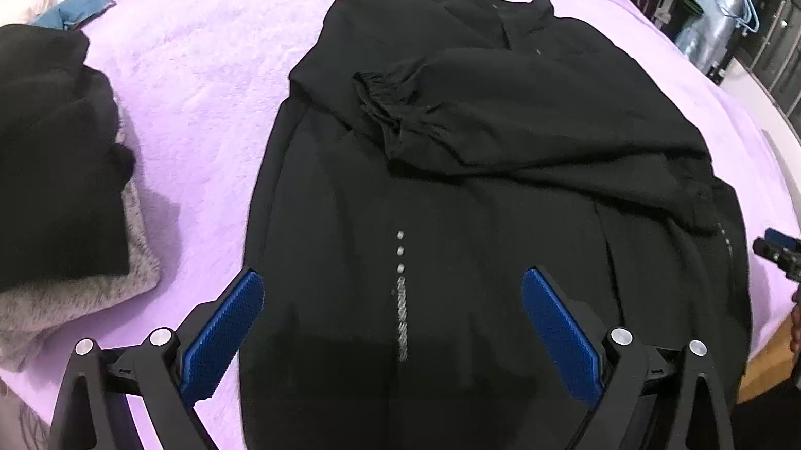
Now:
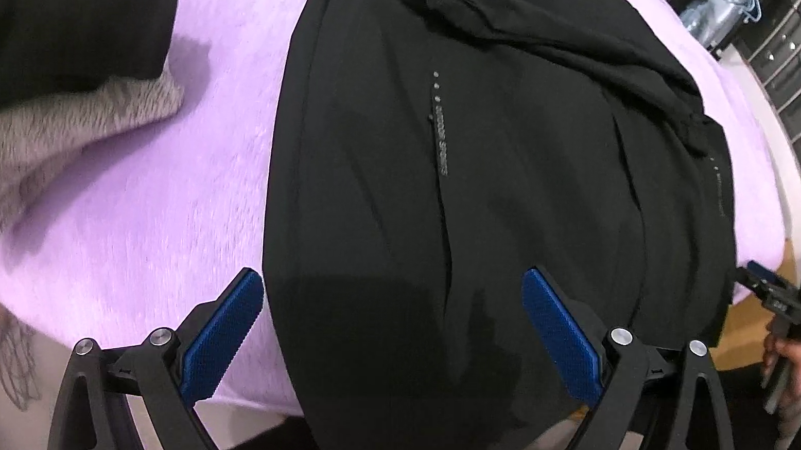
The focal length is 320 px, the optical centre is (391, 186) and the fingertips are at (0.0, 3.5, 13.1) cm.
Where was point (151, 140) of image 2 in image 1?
[139, 313]
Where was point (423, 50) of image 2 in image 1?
[385, 205]
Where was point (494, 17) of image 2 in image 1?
[465, 147]
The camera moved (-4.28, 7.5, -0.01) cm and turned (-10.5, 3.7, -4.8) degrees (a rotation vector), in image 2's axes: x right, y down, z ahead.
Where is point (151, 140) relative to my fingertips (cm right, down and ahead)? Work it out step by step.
Match in image 1: (139, 313)
Lens distortion: too large to triangulate
Estimated depth ≈ 15.8 cm
Right of the camera ≈ -15.1 cm
Down from the camera ≈ -2.9 cm
Offset = (right, down, depth) − fingertips = (-15.1, -2.9, 15.8) − (0.0, 3.5, 13.1) = (-15.1, -6.4, 2.7) cm
Between the fingers? no
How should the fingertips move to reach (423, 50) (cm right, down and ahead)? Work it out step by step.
Match in image 1: (385, 205)
Lens distortion: too large to triangulate
Estimated depth ≈ 22.5 cm
Right of the camera ≈ 2.4 cm
Down from the camera ≈ -10.3 cm
Offset = (right, down, depth) − fingertips = (2.4, -10.3, 22.5) − (0.0, 3.5, 13.1) = (2.4, -13.8, 9.4) cm
Between the fingers? no
